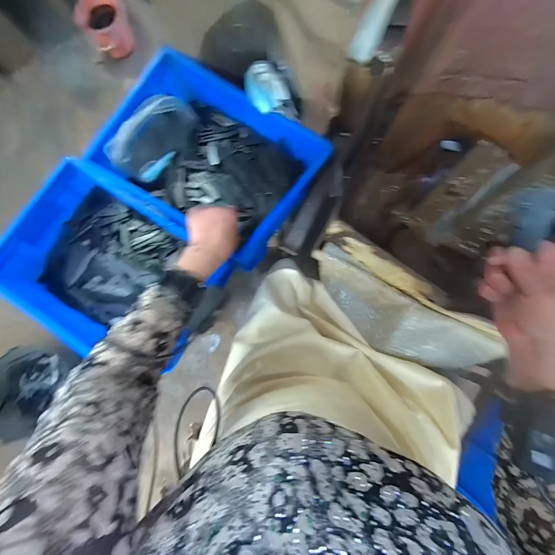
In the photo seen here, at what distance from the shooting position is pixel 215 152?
57.4 cm

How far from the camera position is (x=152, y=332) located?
29.9 centimetres

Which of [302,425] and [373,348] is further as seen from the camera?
[373,348]

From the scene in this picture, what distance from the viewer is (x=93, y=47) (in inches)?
58.23

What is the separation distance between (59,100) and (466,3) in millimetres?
1959

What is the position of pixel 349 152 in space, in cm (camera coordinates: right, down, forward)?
(16.5, -28.6, 57.0)

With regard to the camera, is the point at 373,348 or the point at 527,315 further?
the point at 373,348

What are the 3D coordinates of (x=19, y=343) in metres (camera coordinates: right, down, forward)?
(-1.189, 0.303, 1.148)

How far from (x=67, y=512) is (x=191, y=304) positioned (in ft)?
0.724

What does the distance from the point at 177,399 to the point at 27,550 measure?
1224 millimetres

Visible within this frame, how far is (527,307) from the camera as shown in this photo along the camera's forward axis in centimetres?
26.4

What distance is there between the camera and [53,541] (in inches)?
5.08

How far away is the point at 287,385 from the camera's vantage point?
430mm

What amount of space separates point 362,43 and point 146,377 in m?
0.548

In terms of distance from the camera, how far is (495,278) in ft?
0.976

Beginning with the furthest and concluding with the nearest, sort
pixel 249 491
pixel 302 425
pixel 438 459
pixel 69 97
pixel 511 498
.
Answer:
pixel 69 97 → pixel 438 459 → pixel 511 498 → pixel 302 425 → pixel 249 491

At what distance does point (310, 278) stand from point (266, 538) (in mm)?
528

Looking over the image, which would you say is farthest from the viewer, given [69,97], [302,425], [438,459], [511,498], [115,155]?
[69,97]

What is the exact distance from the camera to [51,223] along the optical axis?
0.560 meters

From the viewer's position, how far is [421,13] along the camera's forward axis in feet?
1.091

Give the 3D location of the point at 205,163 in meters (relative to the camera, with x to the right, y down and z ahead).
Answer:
(-0.167, -0.266, 0.578)

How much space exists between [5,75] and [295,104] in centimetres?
199.9

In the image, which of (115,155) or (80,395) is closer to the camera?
(80,395)
